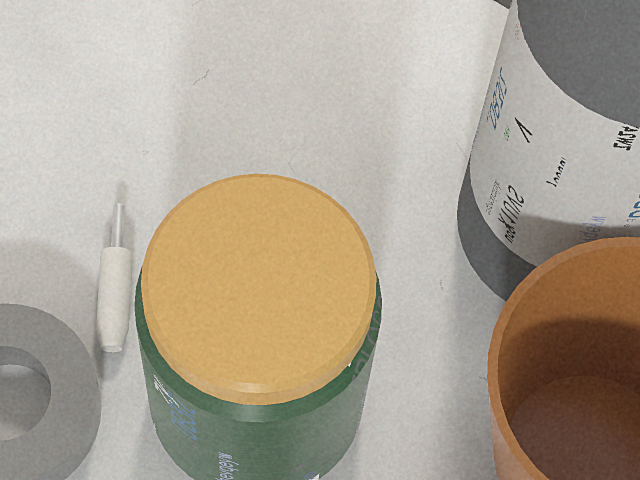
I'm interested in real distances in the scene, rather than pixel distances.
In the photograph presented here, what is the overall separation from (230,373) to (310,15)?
209 mm

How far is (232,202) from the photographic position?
1.660 feet

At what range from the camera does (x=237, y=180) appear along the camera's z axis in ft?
1.669

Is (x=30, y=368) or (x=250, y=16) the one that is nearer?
(x=30, y=368)

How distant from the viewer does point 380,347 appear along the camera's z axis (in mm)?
610

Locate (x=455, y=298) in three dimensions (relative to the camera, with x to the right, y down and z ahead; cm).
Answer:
(4.7, 2.0, 61.8)

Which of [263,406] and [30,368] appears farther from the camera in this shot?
[30,368]

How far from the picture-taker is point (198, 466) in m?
0.564

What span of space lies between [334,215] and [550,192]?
0.228ft

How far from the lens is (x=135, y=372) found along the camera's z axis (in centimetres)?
60.3

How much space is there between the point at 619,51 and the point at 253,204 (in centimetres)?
11.7

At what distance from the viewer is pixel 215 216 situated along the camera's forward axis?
50.4 centimetres

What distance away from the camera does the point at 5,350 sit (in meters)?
0.589

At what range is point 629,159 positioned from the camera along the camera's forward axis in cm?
49.6

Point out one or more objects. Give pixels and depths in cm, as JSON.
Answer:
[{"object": "plug", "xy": [114, 288], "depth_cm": 60.2}]

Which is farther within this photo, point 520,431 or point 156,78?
point 156,78

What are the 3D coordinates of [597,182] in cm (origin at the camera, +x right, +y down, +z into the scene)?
(7.9, -1.6, 51.3)

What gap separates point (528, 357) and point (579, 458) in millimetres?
46
